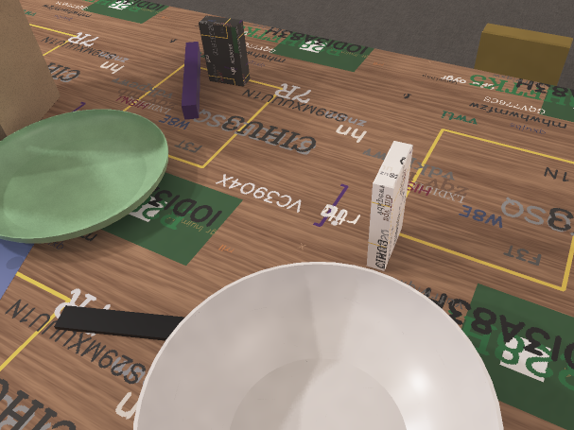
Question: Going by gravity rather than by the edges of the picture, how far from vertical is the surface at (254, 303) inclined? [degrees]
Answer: 28

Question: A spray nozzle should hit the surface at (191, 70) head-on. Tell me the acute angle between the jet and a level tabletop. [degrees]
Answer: 90

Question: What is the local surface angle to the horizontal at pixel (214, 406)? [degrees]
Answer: 36

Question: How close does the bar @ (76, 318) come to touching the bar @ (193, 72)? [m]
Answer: 0.211

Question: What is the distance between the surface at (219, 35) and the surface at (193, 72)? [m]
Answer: 0.049

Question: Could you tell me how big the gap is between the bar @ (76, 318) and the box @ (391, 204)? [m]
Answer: 0.114

